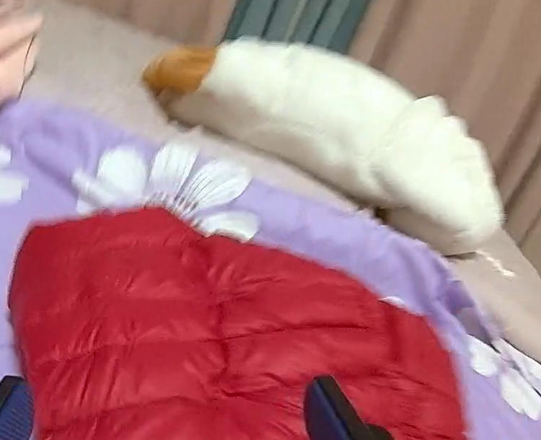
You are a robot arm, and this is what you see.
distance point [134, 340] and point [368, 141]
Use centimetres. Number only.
49

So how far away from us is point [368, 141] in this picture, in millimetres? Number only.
613

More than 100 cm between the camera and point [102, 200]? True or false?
False.

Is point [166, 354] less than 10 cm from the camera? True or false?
False.

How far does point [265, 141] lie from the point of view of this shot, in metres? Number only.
0.64

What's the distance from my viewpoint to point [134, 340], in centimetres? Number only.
21

